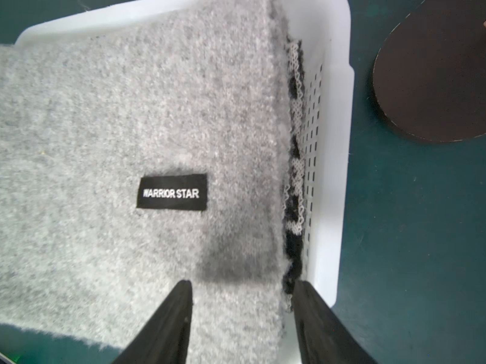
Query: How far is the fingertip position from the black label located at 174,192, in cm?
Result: 6.3
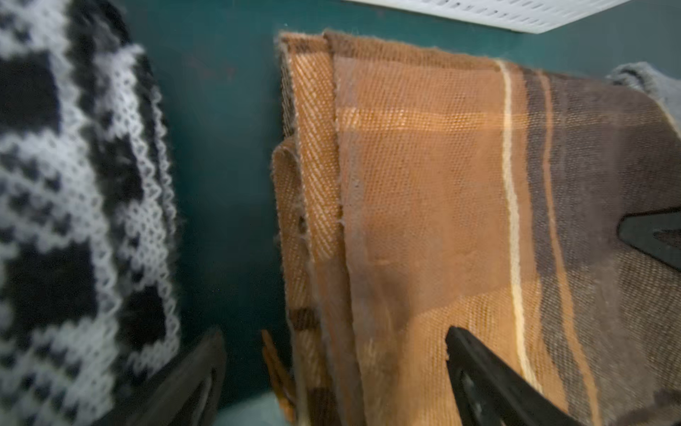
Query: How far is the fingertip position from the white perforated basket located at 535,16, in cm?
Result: 23.5
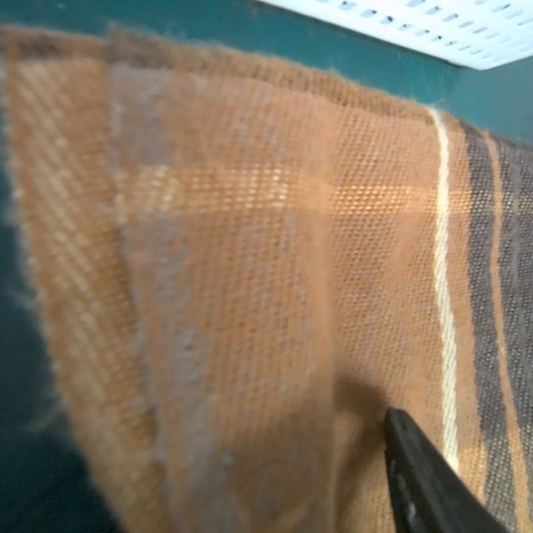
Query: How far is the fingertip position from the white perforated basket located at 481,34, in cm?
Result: 17.5
